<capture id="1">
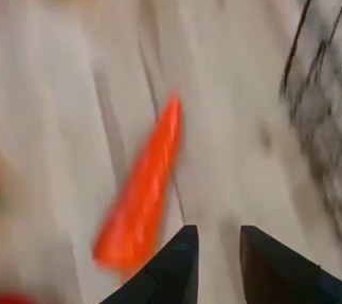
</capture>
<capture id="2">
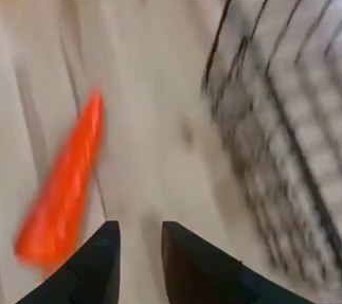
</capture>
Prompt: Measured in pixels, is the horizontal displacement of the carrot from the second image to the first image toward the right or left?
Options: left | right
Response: right

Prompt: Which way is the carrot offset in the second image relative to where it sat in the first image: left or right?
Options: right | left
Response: left

